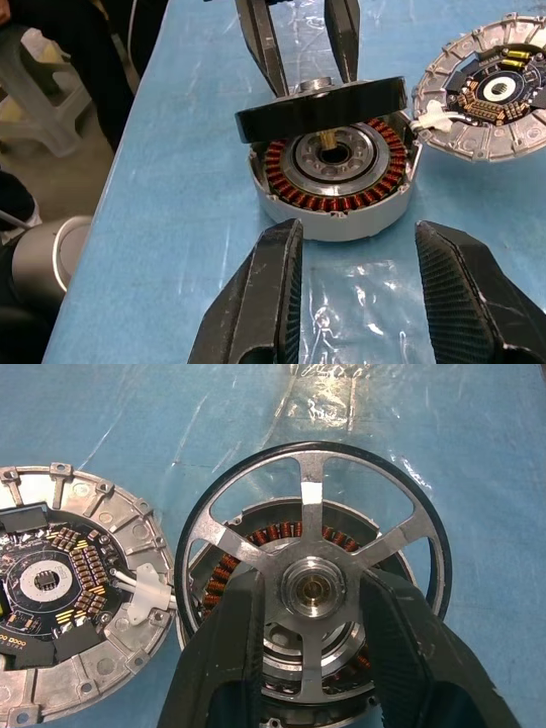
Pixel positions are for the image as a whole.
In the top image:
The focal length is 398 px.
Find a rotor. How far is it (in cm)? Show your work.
Position in the image: (322, 112)
Edge pixels: (238, 127), (404, 91)
Size in the image = sqrt((404 - 238)^2 + (127 - 91)^2) = 170 px
Physical size ≈ 6.8 cm
Distance = focal length * physical size / size in the image = 398 * 6.8 / 170 = 15.9 cm
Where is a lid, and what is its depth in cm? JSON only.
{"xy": [513, 84], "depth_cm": 19.8}
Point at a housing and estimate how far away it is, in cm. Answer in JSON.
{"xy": [333, 185], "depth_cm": 20.1}
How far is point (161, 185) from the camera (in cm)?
25.9
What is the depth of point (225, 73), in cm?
33.0
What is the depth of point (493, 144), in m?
0.19
